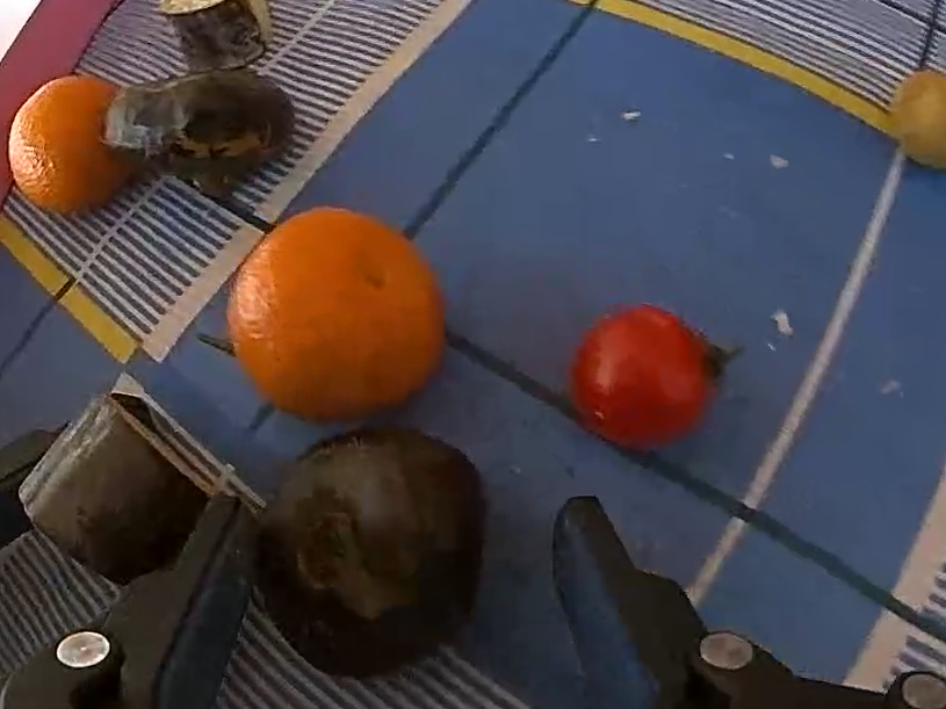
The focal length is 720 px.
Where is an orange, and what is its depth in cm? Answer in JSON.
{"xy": [337, 309], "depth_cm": 12.5}
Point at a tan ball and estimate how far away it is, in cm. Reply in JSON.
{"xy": [930, 115], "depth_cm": 12.8}
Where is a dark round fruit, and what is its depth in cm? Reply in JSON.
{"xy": [369, 555], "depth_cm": 11.1}
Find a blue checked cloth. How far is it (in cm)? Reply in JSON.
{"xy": [601, 15], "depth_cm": 18.5}
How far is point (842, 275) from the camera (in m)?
0.136
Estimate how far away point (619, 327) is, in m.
0.123
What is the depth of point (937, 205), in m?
0.134
